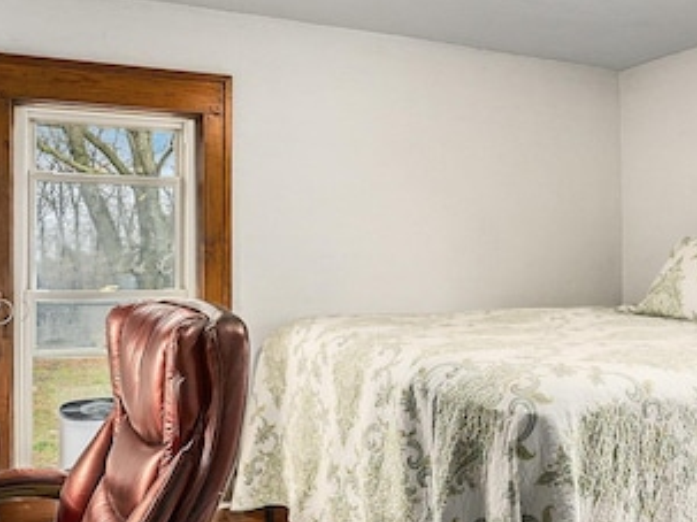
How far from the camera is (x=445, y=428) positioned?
1874 mm

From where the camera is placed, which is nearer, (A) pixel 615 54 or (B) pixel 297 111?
(B) pixel 297 111

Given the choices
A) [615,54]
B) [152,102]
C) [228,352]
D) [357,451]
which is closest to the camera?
[228,352]

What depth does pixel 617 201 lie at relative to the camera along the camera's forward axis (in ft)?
14.2

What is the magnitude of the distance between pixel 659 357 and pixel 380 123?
186cm

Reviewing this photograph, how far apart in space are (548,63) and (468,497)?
297 centimetres

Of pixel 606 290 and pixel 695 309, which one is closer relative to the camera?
pixel 695 309

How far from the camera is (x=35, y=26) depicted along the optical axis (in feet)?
9.39

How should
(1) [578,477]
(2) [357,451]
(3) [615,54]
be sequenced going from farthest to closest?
(3) [615,54] > (2) [357,451] > (1) [578,477]

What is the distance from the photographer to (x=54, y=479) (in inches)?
70.2

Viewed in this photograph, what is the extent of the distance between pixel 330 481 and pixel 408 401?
2.22ft

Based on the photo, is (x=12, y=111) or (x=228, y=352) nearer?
(x=228, y=352)

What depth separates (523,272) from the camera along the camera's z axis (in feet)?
13.2

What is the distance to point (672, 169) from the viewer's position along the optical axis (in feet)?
13.2

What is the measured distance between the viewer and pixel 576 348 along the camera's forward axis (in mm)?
2356

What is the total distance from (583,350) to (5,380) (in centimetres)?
214

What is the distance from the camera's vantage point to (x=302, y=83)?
340cm

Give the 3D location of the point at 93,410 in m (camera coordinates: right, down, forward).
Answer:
(-1.07, 0.62, 2.97)

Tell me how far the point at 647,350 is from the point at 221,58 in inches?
82.5

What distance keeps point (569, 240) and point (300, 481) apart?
2170mm

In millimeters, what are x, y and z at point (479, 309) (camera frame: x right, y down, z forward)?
(671, 251, 3840)

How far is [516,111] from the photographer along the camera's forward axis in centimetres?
399

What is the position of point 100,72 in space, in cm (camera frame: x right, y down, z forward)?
(-103, -78, 295)
